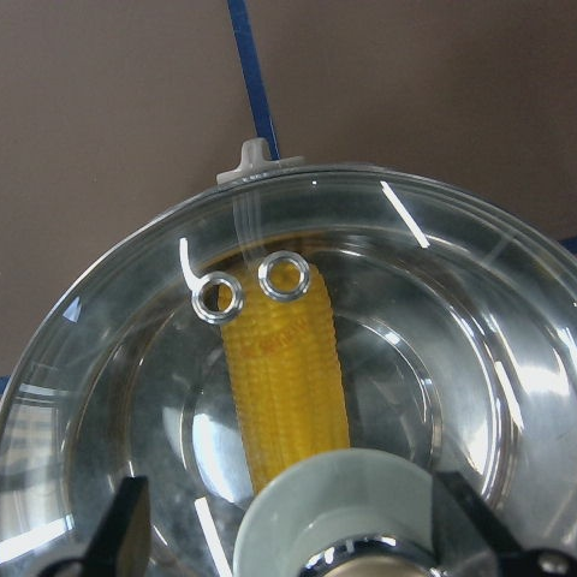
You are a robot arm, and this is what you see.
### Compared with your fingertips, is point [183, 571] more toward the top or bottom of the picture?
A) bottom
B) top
A)

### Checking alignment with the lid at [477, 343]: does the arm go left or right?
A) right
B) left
A)

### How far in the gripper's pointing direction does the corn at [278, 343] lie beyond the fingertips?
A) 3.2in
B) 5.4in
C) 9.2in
A)

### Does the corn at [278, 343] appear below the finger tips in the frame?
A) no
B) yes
A)

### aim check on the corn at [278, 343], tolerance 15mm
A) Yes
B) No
B)

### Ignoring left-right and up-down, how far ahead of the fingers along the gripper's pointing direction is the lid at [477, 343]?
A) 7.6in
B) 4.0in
B)

